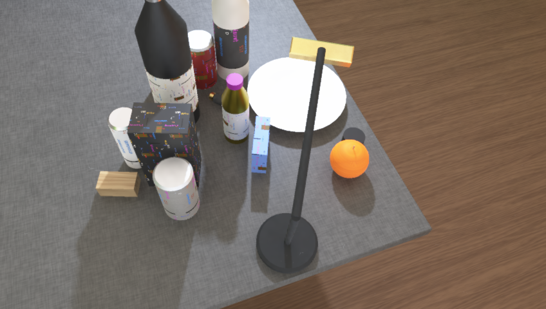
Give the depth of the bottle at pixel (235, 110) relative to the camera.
The bottle at pixel (235, 110) sits about 75.9cm away.
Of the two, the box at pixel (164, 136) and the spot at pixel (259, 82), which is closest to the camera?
The box at pixel (164, 136) is closest.
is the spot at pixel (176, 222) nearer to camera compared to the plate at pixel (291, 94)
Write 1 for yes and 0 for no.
1
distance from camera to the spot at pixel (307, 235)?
Depth: 72.8cm.
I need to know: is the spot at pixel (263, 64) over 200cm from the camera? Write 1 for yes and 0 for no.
0
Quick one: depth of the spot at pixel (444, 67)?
I'd say 229.3cm.
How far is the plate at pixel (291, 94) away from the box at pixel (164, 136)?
Looks like 37.3cm.
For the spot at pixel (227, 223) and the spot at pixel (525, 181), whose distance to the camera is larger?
The spot at pixel (525, 181) sits farther back.
